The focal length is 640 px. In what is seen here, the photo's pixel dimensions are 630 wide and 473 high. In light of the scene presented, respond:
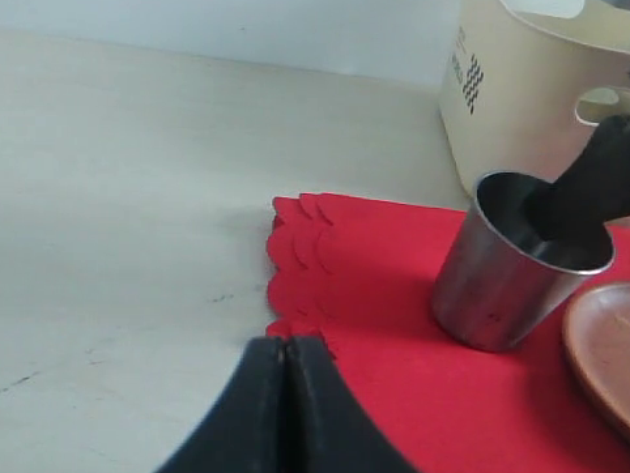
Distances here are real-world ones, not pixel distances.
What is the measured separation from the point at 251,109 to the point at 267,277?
0.739ft

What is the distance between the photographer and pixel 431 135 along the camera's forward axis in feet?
1.89

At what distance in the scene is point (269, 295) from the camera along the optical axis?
366mm

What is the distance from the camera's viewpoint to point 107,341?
1.078ft

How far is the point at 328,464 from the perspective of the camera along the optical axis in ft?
0.25

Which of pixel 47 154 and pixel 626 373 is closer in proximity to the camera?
pixel 626 373

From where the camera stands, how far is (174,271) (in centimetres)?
37.9

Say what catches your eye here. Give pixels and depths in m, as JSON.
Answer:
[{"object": "cup", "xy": [528, 268], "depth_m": 0.315}, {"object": "cream bin", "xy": [522, 72], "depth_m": 0.415}, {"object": "cloth", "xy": [391, 386], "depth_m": 0.321}]

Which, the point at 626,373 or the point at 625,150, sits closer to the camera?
the point at 625,150

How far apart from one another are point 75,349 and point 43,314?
3.1 centimetres

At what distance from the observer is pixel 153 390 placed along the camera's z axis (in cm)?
30.9

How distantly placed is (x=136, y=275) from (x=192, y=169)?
4.93 inches

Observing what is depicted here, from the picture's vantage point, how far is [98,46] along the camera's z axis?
62.2cm

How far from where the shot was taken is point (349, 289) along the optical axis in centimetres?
37.6

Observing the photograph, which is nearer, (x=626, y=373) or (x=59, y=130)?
(x=626, y=373)

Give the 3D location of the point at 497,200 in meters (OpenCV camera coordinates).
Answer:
(0.100, -0.020, 0.360)

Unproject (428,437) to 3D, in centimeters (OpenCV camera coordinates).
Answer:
(5.1, 9.1, 30.1)

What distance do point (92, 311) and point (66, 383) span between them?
49 mm
